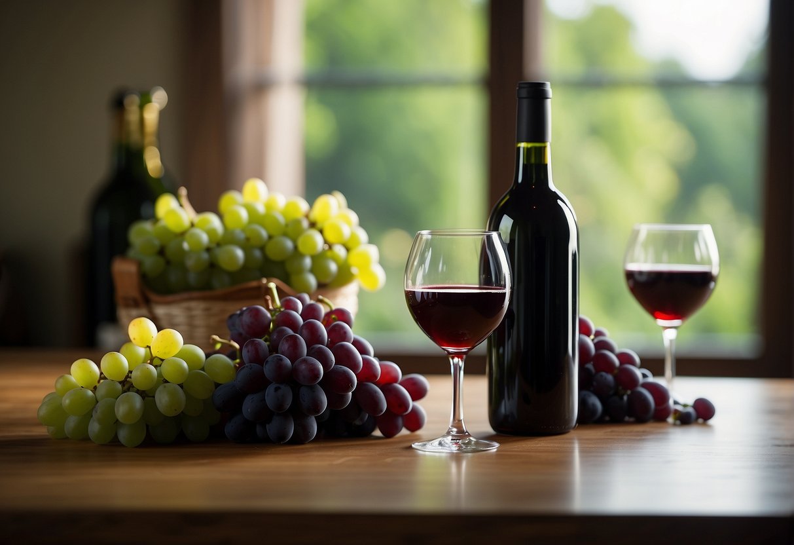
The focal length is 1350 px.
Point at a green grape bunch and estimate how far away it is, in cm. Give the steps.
Pixel: (254, 242)
Edge pixels: (129, 240), (376, 247)
Apparent size = sqrt((376 - 129)**2 + (247 - 240)**2) = 247 px
Real size ~ 27.2 cm
Distance = focal length * real size / apparent size = 1350 * 27.2 / 247 = 148.7 cm
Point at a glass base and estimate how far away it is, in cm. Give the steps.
Pixel: (455, 444)
Edge pixels: (411, 445), (498, 443)
Apparent size = sqrt((498 - 411)**2 + (445 - 443)**2) = 87 px
Real size ~ 7.0 cm
Distance = focal length * real size / apparent size = 1350 * 7.0 / 87 = 108.6 cm
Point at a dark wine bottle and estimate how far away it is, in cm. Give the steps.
Pixel: (537, 287)
Edge pixels: (534, 435), (537, 82)
Apparent size = sqrt((537 - 534)**2 + (435 - 82)**2) = 353 px
Real size ~ 29.8 cm
Distance = focal length * real size / apparent size = 1350 * 29.8 / 353 = 114.0 cm
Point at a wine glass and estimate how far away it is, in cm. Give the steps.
Pixel: (457, 309)
Edge pixels: (455, 451), (457, 230)
Apparent size = sqrt((457 - 455)**2 + (451 - 230)**2) = 221 px
Real size ~ 17.8 cm
Distance = focal length * real size / apparent size = 1350 * 17.8 / 221 = 108.7 cm
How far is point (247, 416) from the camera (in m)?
1.10
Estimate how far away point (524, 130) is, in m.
1.13
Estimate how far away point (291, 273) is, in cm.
146.7
